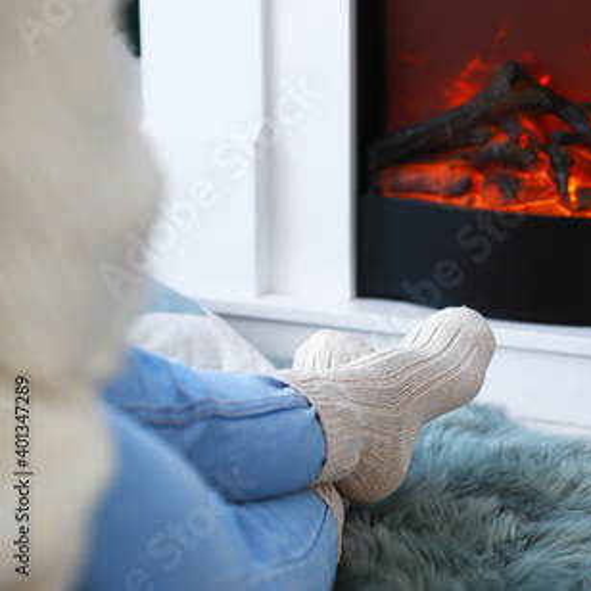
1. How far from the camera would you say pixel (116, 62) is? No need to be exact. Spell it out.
one hundred thirty-two centimetres
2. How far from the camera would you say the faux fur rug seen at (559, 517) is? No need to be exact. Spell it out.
one hundred ninety-nine centimetres
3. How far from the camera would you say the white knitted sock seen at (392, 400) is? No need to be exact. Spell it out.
one hundred eighty-seven centimetres
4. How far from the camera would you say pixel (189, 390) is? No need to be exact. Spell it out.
one hundred sixty-four centimetres
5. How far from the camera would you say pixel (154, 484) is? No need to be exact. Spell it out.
one hundred fifty centimetres
